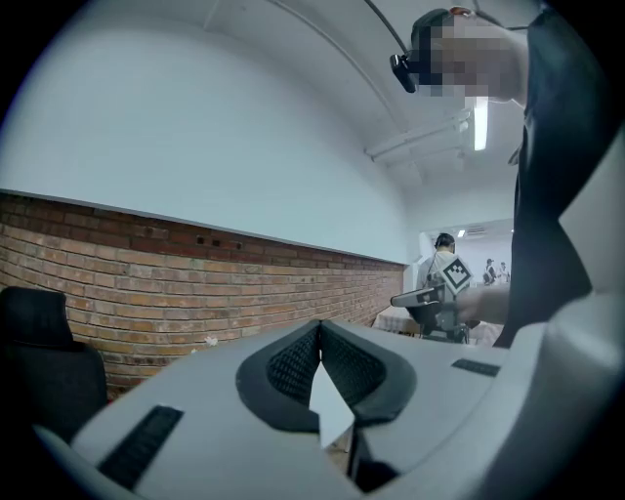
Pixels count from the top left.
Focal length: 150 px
Depth to the surface at [213, 224], please. Answer: About 54 cm
Do you think the surface at [428, 148] or the surface at [448, 216] is closer to the camera? Answer: The surface at [428, 148]
How far back from the lens is the surface at [281, 333]? Answer: About 9 cm
